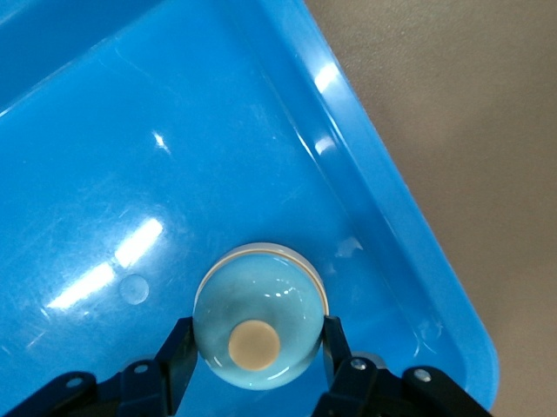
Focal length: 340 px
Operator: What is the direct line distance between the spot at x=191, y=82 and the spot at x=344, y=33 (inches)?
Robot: roughly 3.0 inches
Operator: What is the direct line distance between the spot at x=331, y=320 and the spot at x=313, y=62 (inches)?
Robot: roughly 4.3 inches
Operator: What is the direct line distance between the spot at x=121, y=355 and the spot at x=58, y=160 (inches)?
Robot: roughly 4.3 inches
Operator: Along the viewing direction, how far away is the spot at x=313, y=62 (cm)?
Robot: roughly 13.2 centimetres
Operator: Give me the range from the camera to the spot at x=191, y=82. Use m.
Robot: roughly 0.159 metres
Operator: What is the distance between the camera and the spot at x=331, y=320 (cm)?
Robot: roughly 14.8 centimetres
